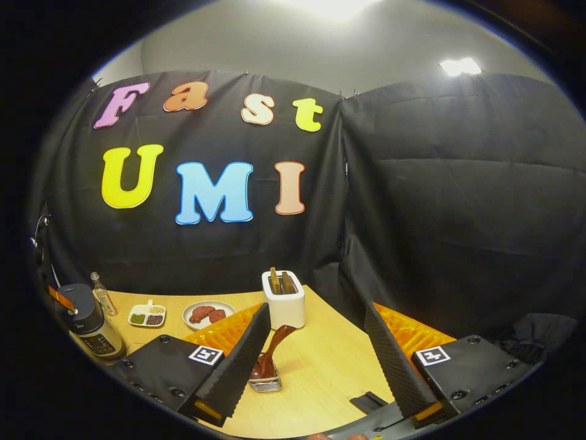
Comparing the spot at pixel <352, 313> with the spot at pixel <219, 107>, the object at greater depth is the spot at pixel <352, 313>.
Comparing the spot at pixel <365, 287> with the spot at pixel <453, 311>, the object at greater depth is the spot at pixel <365, 287>.
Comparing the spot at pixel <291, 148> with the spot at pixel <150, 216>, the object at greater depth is the spot at pixel <291, 148>.
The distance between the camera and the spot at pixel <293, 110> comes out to 1029mm.
